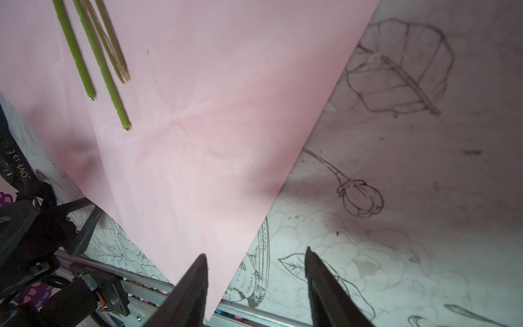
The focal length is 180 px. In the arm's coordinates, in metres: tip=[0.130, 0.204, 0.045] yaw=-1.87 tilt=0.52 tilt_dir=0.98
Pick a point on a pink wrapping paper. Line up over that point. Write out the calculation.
Pink wrapping paper: pixel (235, 66)
Where the gripper would land: (281, 221)
Gap right in the image ≈ -0.031 m
Gap up in the image ≈ 0.092 m
Image right, in the arm's axes = (cos(yaw), sin(yaw)) = (cos(-1.87), sin(-1.87)) = (-0.295, -0.956)
Image up, in the arm's axes = (-sin(yaw), cos(yaw)) = (0.956, -0.295)
Move = gap right × image right + gap up × image up = -0.031 × (-0.295, -0.956) + 0.092 × (0.956, -0.295) = (0.097, 0.002) m
Goal = tip + move = (0.130, 0.204) + (0.097, 0.002) = (0.227, 0.206) m
Distance to move = √(0.097² + 0.002²) = 0.097 m
Lined up before moving (within 0.02 m)? 0.097 ≥ 0.02, so no
